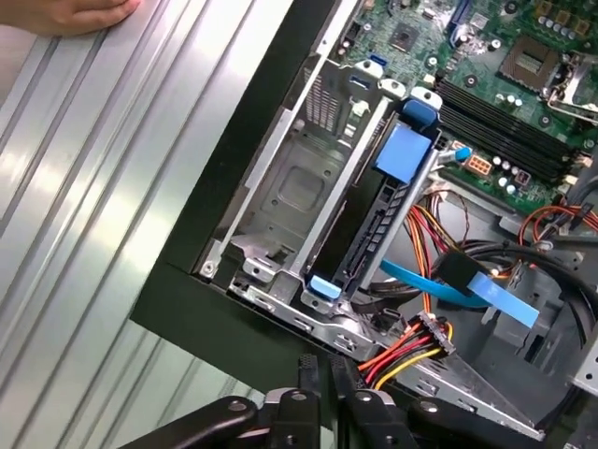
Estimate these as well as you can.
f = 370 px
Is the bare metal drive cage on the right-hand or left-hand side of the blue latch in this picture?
left
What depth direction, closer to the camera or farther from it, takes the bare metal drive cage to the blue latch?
closer
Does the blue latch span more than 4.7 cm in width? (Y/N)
N
